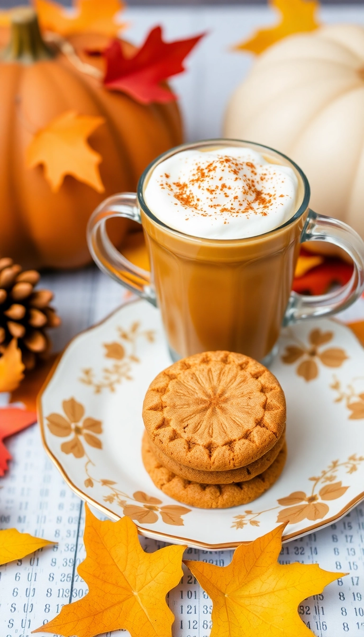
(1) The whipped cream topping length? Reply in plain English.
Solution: The actual length of the whipped cream topping is close to 73 mm.
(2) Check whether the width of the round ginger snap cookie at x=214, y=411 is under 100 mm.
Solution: Yes
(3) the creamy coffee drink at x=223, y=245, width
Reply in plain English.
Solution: The creamy coffee drink at x=223, y=245 is roughly 75 mm across.
